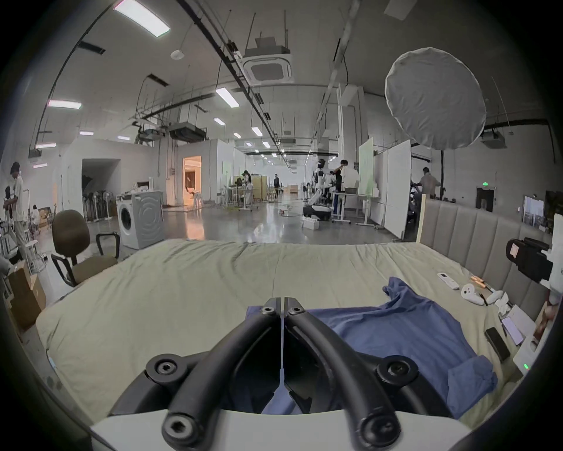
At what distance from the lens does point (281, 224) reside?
379.0 centimetres

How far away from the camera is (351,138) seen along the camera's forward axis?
5.227 metres

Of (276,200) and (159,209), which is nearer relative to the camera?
(159,209)

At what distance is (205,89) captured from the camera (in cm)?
414.5

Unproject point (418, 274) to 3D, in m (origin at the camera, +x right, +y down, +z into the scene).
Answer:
(0.663, 0.232, 0.611)

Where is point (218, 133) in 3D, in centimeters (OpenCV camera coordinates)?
(-296.9, -437.5, 671.8)

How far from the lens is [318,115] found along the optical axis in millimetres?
6305

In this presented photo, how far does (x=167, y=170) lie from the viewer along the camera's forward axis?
5948 mm

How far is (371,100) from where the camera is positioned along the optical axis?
198.16 inches

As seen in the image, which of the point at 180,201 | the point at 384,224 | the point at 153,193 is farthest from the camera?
the point at 180,201

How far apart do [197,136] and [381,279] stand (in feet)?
25.437

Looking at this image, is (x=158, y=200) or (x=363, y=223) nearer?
(x=158, y=200)

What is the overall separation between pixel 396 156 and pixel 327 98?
13.376 feet

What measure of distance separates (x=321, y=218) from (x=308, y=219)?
792 millimetres

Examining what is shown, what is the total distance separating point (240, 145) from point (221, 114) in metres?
1.758

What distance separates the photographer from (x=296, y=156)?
696.6cm

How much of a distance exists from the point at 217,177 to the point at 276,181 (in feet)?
8.384

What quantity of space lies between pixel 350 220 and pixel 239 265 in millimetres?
3671

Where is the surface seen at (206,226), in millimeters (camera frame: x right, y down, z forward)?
(-1726, 12, 3590)

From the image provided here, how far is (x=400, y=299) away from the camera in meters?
0.428

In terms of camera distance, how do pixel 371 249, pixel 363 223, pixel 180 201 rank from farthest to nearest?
pixel 180 201
pixel 363 223
pixel 371 249

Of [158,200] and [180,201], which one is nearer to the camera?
[158,200]

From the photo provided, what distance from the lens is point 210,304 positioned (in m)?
0.472
